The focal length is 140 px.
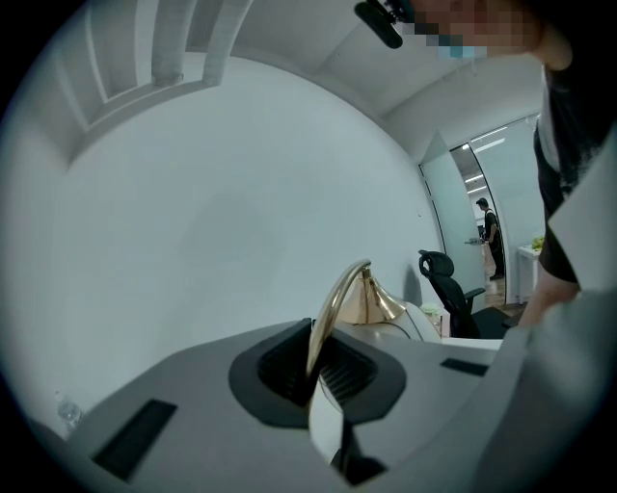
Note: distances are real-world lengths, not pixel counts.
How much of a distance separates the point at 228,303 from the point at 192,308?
93mm

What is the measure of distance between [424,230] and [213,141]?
177.4 cm

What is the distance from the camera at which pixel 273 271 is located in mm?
414

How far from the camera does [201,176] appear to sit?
34.0cm

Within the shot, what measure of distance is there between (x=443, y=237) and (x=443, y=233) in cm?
5.9

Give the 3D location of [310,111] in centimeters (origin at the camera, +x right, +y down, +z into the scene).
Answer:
(0.9, -78.3, 65.9)

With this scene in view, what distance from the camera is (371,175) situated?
837 millimetres

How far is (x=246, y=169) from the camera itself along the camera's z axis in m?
0.42

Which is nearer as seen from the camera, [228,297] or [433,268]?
[228,297]

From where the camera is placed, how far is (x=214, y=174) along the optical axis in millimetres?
363

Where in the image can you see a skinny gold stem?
(334, 308)

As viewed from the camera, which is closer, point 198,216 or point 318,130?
point 198,216

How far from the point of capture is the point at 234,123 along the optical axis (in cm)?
41.4

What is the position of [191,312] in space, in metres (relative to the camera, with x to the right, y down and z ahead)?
(-0.287, 0.161, 0.279)

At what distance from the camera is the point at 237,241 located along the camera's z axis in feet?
1.23

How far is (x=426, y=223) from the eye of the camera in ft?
4.50

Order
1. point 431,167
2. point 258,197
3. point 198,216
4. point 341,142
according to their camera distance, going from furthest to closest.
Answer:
point 431,167, point 341,142, point 258,197, point 198,216

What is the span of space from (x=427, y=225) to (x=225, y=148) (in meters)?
1.91
